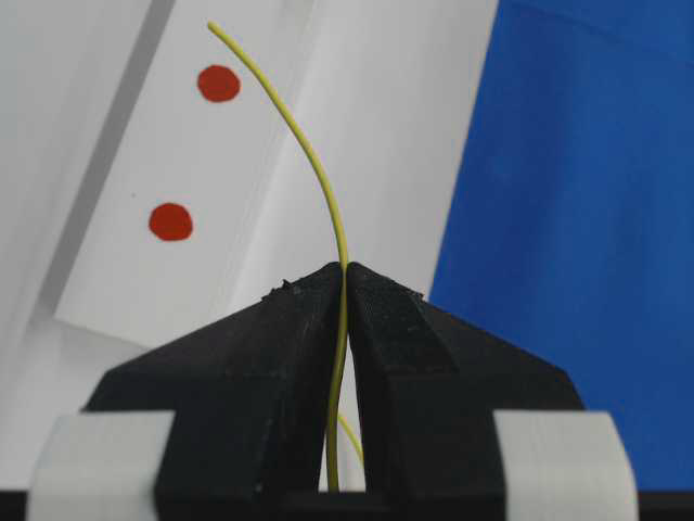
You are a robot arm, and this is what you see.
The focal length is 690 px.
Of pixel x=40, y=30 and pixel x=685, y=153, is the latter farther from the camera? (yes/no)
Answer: yes
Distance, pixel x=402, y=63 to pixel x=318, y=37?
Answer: about 0.041m
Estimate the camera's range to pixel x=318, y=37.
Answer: about 0.311m
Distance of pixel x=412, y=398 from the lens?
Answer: about 0.073m
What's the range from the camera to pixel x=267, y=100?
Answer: about 0.280m
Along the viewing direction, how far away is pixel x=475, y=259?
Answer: about 0.314m
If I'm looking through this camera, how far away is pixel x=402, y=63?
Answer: about 0.319m
